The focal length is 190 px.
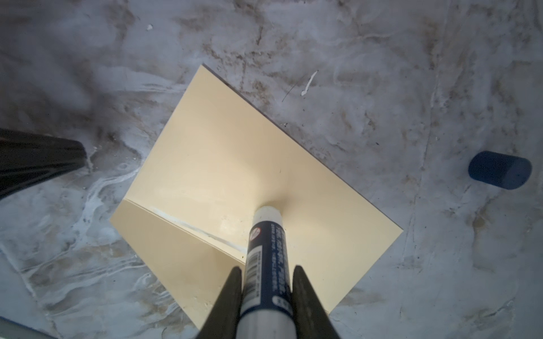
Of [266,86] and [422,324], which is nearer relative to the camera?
[266,86]

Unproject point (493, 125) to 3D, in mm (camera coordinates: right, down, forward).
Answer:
(193, -34, 162)

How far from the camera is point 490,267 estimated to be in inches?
8.10

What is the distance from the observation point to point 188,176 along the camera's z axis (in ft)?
0.482

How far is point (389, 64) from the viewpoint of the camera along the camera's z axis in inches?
5.56

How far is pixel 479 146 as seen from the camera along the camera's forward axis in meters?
0.166

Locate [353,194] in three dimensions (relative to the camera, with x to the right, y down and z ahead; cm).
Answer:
(7.5, 2.2, 16.6)

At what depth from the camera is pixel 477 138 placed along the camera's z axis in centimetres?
16.4

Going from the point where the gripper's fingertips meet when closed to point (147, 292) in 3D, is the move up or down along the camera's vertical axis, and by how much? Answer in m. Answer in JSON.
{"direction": "down", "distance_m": 0.057}

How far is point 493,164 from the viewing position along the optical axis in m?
0.157

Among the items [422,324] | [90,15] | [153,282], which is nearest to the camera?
[90,15]

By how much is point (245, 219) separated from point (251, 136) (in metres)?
0.065

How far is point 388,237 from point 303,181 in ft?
0.340

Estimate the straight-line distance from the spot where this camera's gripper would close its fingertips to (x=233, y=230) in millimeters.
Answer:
72

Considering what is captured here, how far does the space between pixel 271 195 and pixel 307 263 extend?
0.073 metres

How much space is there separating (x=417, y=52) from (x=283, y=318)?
0.599 ft

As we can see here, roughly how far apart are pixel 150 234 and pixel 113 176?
0.168 ft

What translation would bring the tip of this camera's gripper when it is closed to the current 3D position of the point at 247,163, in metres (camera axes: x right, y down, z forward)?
(-0.014, -0.053, 0.054)

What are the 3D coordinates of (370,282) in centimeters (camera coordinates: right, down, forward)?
(10.6, 11.0, 19.5)

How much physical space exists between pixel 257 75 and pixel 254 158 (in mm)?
56

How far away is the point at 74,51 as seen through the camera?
12.1cm

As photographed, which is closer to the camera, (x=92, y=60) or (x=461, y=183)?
(x=92, y=60)

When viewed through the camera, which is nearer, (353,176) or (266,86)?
(266,86)

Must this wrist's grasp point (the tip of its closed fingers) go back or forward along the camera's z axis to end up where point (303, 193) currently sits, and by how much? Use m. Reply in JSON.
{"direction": "forward", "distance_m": 0.065}

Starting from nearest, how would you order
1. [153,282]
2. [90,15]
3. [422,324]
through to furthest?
[90,15]
[153,282]
[422,324]

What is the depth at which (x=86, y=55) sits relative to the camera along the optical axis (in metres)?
0.122

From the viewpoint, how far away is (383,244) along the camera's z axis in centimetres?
18.3
